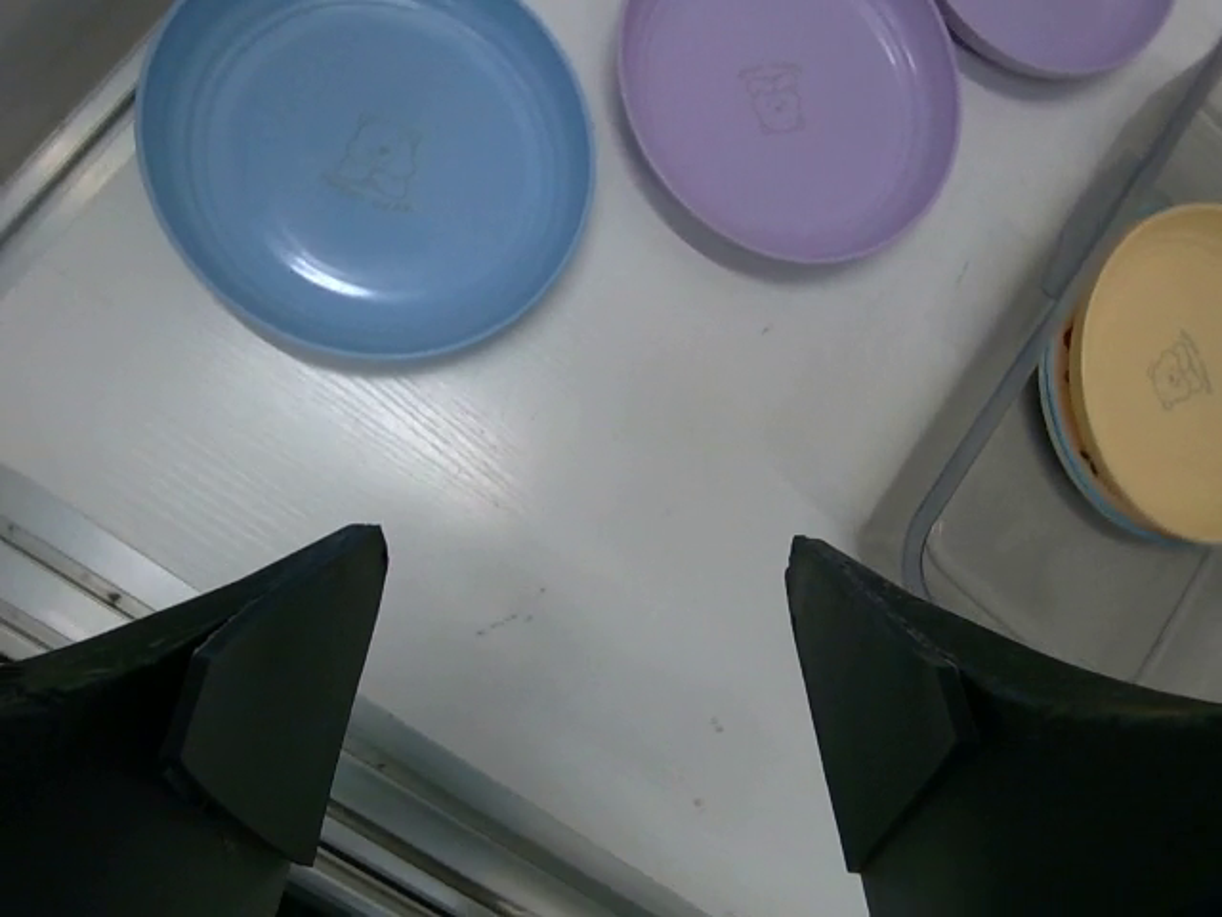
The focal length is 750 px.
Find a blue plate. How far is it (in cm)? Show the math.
Position in the image: (367, 170)
Opposite edges: (146, 179), (592, 179)
Apparent span = 592 - 146 = 446 px
True span ≈ 19.6 cm
Distance = focal length × true span / apparent span = 750 × 19.6 / 446 = 33.0 cm
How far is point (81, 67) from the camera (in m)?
0.34
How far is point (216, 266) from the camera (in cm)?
33.0
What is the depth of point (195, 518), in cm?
33.6
